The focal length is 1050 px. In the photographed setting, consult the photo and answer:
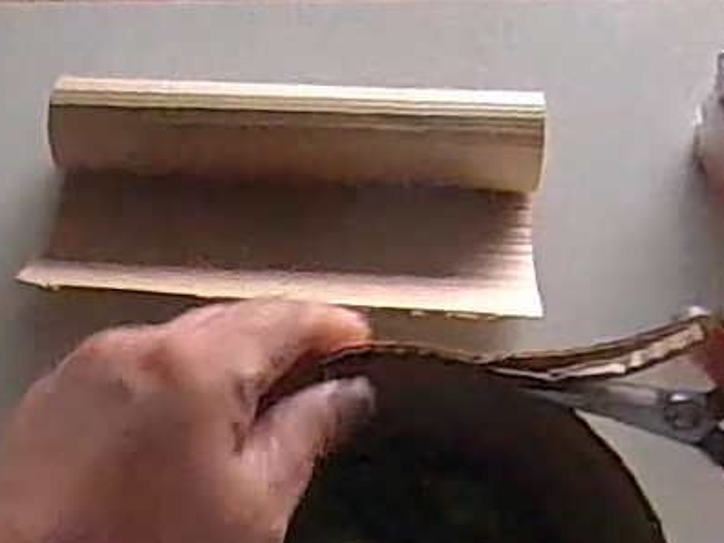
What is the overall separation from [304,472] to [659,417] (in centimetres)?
10.6

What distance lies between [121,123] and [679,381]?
2.114 ft

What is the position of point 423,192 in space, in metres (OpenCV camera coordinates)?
(0.050, -0.065, 0.875)

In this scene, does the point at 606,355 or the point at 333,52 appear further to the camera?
the point at 333,52

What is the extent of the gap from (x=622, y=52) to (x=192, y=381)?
76.9cm

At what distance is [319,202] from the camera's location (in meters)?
0.883

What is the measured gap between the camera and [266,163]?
34.66 inches

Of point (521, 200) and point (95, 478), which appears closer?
point (95, 478)

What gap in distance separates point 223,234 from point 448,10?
1.002 ft

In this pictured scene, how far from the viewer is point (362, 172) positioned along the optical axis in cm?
88.0

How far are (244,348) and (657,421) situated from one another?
12.4 centimetres

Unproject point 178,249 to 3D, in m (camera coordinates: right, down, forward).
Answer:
(-0.155, -0.018, 0.875)

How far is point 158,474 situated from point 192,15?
794mm

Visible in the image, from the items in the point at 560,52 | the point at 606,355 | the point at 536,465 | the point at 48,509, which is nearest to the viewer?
the point at 48,509

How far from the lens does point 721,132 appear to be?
0.854 meters

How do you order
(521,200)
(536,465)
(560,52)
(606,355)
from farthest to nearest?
(560,52), (521,200), (536,465), (606,355)

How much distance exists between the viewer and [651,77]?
36.90 inches

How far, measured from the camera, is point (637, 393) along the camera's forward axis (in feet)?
1.026

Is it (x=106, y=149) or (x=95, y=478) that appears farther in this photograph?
(x=106, y=149)

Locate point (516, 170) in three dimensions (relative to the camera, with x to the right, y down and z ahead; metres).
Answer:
(0.123, -0.080, 0.857)

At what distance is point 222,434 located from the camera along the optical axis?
26.2 centimetres

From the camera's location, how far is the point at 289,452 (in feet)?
0.925

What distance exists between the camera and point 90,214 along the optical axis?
0.864 meters
